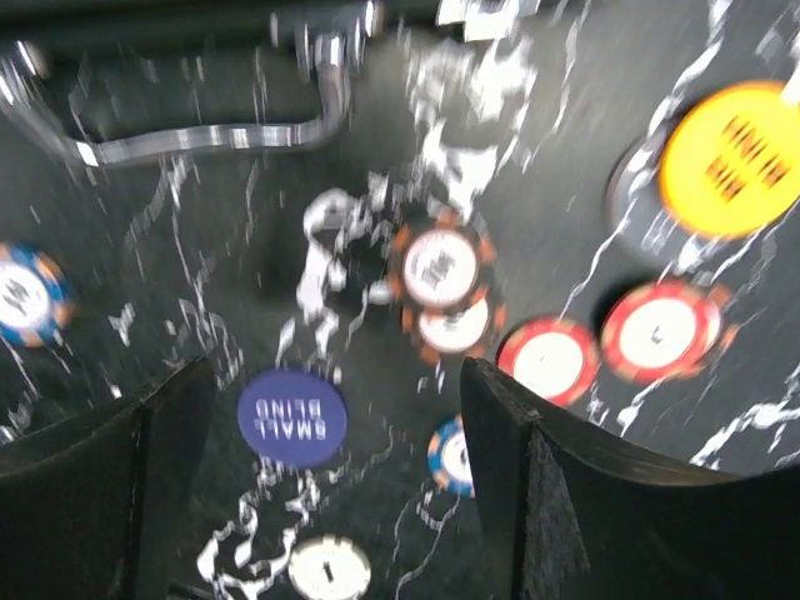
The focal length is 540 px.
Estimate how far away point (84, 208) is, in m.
0.209
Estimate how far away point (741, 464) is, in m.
0.231
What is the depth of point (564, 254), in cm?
20.5
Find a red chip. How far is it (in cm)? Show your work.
Pixel: (660, 328)
Edge pixels: (618, 372), (699, 291)
Apparent size = √((699 - 618)² + (372 - 291)²) = 115 px
Physical size ≈ 4.1 cm
Depth = focal length · physical size / apparent size = 540 · 4.1 / 115 = 19.3 cm
